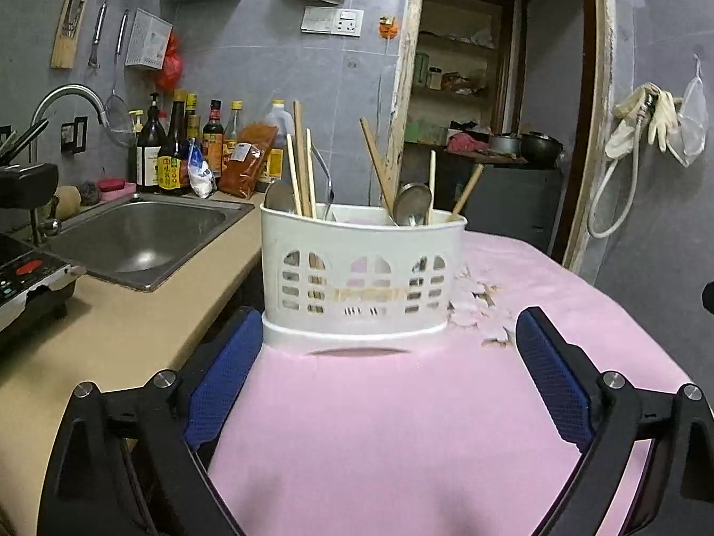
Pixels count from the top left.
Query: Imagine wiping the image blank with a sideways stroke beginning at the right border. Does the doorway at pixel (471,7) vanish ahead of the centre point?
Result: Yes.
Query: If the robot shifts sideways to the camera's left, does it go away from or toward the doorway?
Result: Away from.
